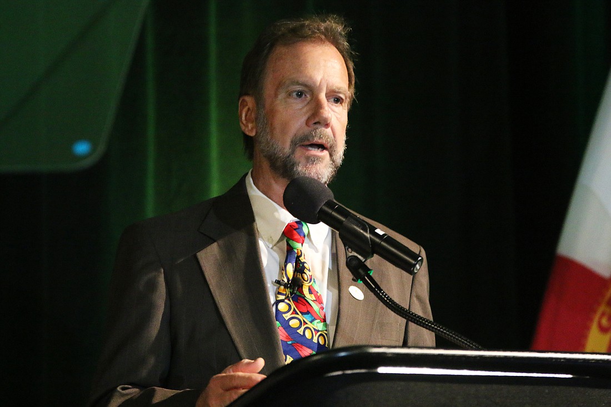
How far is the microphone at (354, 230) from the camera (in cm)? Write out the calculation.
Opposite edges: (286, 186), (419, 267)
Actual size across the line of sight ≈ 18.9 cm
Size in pixels = √((419 - 286)² + (267 - 186)²) = 156 px
Focal length ≈ 2700 px
Distance from the camera = focal length × actual size / size in pixels = 2700 × 18.9 / 156 = 327.1 cm
